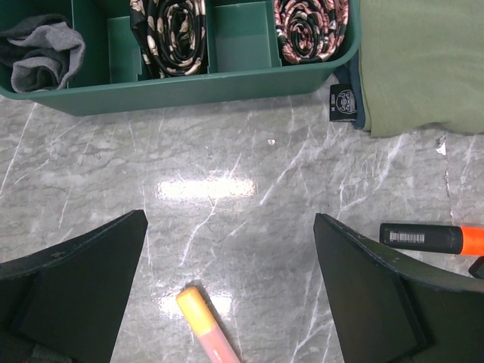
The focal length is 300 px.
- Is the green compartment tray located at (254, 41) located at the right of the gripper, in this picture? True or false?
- true
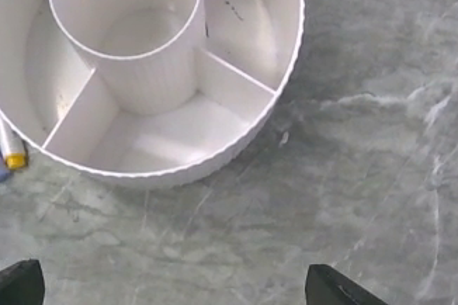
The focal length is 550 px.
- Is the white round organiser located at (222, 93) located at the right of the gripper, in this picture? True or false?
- true
